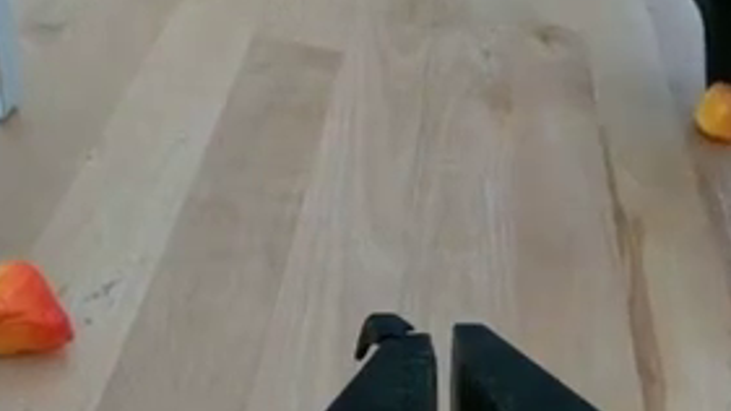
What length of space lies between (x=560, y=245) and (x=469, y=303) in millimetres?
58

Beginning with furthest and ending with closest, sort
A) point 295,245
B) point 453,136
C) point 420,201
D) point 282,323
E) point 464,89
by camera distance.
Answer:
point 464,89, point 453,136, point 420,201, point 295,245, point 282,323

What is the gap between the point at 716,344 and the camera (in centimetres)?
33.6

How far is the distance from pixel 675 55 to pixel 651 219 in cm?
16.5

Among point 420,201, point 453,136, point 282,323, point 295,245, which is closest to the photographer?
point 282,323

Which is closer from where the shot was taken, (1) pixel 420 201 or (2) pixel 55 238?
(2) pixel 55 238

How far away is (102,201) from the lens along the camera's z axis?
33.9cm

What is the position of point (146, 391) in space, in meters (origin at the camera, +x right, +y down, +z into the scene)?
(-0.072, 0.061, 0.277)

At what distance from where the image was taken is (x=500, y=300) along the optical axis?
33.4 centimetres

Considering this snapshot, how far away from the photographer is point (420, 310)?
1.060ft

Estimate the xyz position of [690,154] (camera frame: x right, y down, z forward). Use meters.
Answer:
(0.167, -0.026, 0.435)

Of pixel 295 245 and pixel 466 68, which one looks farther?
pixel 466 68

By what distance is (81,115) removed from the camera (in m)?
0.378

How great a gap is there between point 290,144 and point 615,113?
18.1 cm

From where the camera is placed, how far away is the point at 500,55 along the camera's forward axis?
0.476m

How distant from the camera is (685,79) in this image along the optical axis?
492 mm

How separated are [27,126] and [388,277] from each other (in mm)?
172

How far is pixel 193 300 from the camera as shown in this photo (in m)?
0.308

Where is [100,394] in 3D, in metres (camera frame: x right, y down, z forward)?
(-0.086, 0.061, 0.273)

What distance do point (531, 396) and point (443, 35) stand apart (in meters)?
0.417

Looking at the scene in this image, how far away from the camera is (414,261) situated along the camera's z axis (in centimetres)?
34.2

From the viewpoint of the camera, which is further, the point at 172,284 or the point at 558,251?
the point at 558,251

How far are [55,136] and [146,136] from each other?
0.039m
